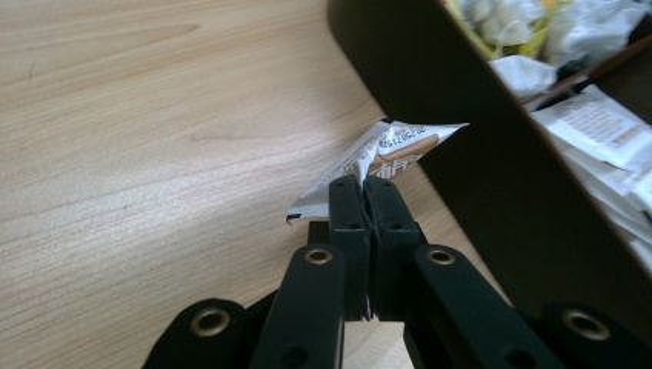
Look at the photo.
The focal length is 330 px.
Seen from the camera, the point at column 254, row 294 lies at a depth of 5 inches.
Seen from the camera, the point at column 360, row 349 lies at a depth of 5 inches.
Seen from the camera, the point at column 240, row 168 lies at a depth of 6 inches.
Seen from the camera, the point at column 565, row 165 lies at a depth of 4 inches.
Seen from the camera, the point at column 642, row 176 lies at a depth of 6 inches.
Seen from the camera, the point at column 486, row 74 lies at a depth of 4 inches.
